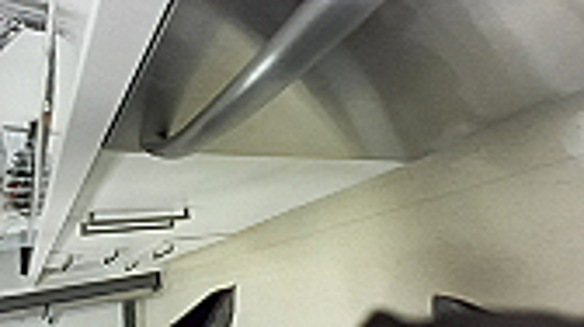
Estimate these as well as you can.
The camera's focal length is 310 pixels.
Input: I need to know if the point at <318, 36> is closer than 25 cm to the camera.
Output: Yes
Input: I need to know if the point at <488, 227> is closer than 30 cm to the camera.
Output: No
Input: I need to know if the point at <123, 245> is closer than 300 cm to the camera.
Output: Yes
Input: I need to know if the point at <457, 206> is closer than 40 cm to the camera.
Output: No
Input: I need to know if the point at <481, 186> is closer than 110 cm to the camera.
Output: Yes
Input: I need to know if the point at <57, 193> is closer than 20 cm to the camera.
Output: No
